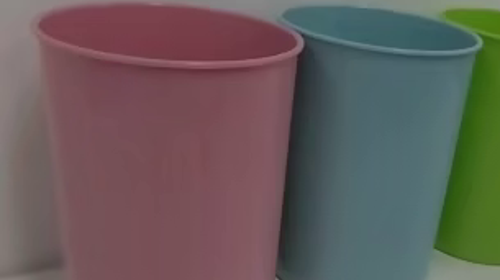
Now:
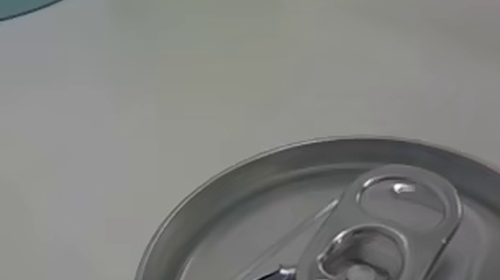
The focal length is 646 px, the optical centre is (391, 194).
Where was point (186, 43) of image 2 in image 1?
out of view
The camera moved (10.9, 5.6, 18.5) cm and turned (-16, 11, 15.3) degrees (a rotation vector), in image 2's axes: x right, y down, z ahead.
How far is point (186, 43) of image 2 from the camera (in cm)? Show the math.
Match in image 1: out of view, so can't triangulate
Depth by eye ≈ 34.5 cm
